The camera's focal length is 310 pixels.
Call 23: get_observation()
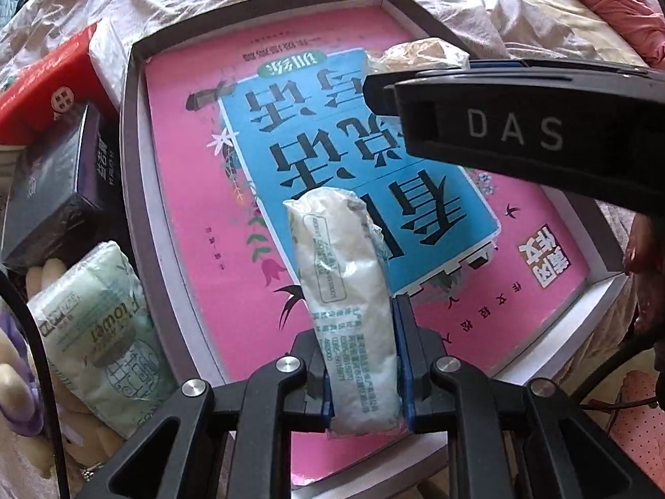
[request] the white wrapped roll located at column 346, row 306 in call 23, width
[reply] 22 mm
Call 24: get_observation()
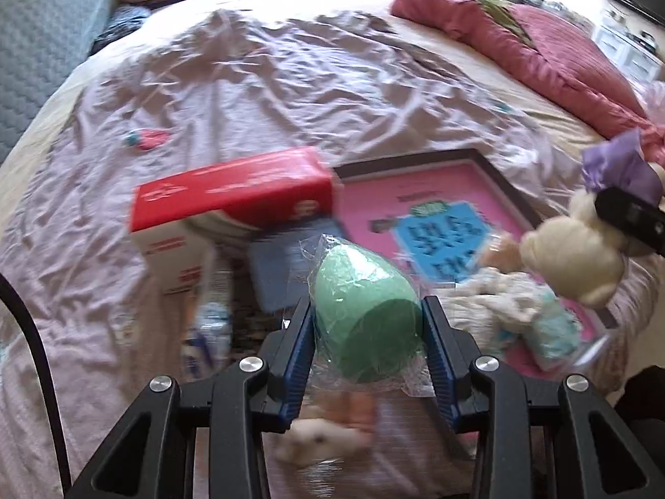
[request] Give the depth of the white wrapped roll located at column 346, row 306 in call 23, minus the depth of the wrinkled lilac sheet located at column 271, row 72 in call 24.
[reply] -430 mm
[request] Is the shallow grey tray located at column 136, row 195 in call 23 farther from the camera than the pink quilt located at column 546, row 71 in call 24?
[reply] no
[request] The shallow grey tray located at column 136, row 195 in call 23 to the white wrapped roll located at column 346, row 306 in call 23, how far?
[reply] 119 mm
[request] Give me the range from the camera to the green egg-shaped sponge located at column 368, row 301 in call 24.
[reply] 100 mm
